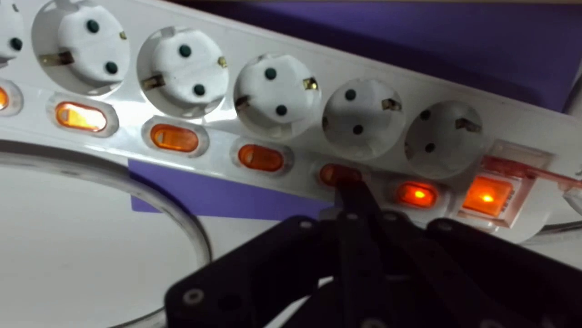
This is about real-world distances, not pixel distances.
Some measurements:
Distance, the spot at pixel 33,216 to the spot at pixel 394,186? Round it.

Approximately 22 centimeters

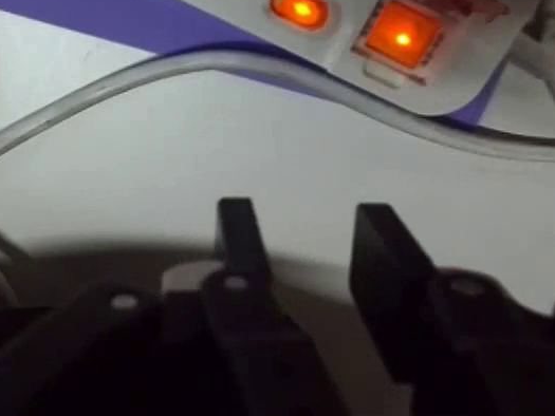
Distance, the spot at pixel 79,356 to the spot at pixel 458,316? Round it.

Approximately 6 centimeters

